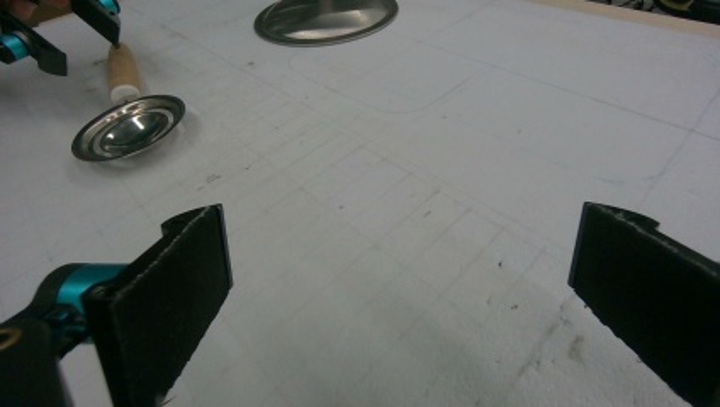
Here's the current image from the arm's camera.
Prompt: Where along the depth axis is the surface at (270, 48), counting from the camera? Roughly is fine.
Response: Approximately 13 in.

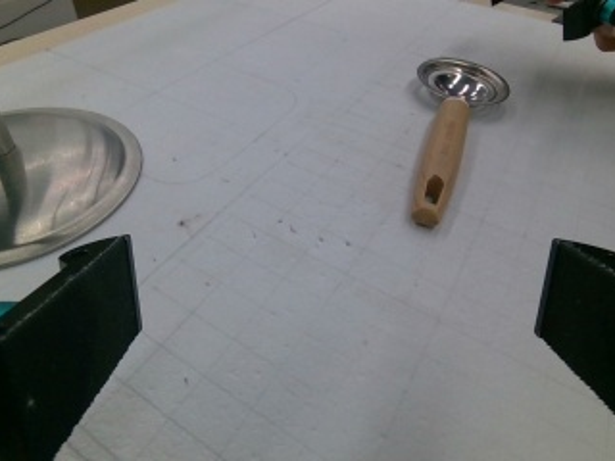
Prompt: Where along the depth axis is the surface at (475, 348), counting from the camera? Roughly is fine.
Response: Approximately 7 in.

